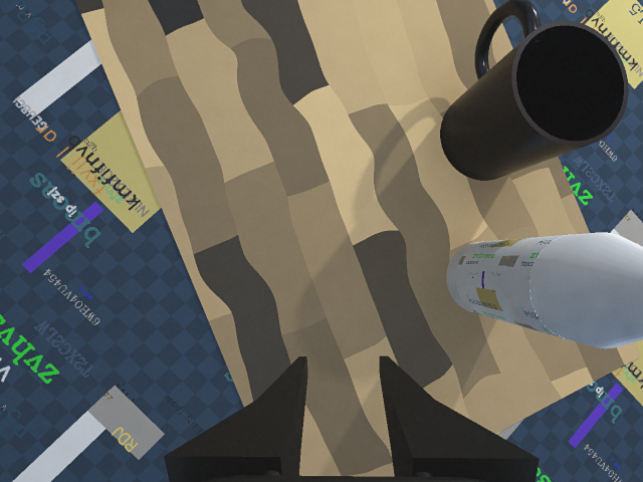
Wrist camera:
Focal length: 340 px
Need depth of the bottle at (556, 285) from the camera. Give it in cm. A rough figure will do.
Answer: 17
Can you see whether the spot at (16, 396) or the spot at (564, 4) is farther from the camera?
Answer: spot at (564, 4)
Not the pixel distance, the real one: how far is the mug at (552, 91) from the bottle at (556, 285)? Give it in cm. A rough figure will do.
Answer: 16
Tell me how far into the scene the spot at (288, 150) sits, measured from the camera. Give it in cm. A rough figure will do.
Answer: 27
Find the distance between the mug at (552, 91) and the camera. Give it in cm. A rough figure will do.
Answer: 25
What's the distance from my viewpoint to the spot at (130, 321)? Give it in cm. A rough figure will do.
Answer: 25
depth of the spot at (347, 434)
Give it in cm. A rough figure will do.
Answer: 26
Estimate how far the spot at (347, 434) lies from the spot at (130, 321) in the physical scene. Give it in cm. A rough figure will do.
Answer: 18
